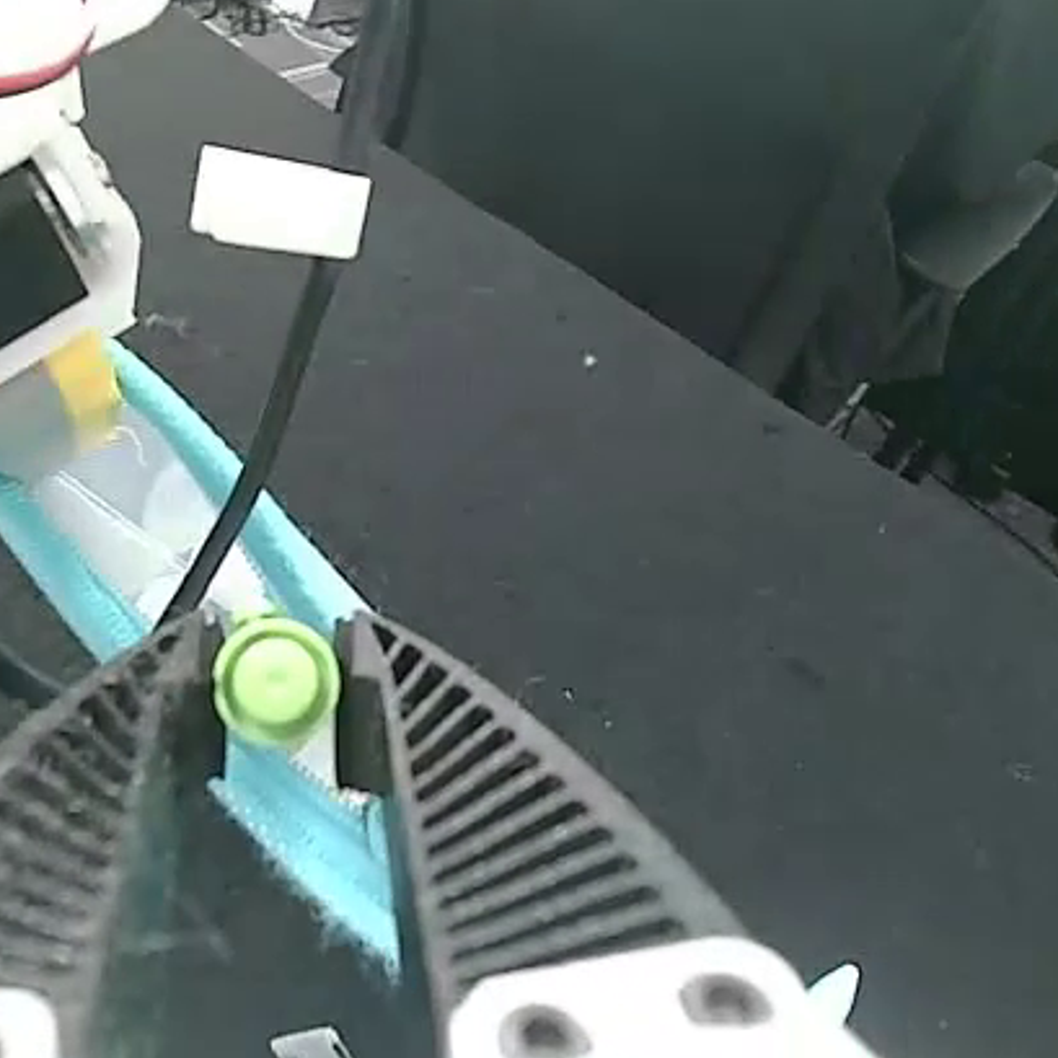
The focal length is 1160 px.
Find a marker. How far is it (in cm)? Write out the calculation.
Position in the image: (272, 673)
Edge pixels: (262, 743), (287, 619)
Apparent span = sqrt((287 - 262)**2 + (743 - 619)**2) = 126 px
Real span ~ 1.3 cm
Depth = focal length * real span / apparent span = 1160 * 1.3 / 126 = 12.0 cm
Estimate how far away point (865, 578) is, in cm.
43.1
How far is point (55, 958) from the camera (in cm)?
8.2
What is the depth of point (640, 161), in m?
0.803
